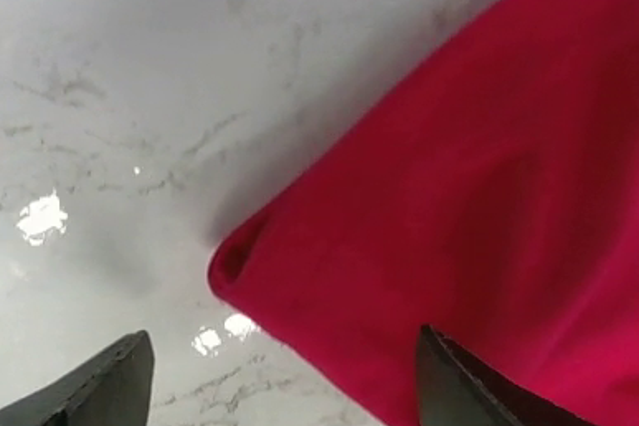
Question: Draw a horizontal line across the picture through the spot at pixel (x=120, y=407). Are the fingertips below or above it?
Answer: above

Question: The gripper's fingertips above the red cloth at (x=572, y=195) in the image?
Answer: no

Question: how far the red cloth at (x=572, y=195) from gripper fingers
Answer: 0.078 meters

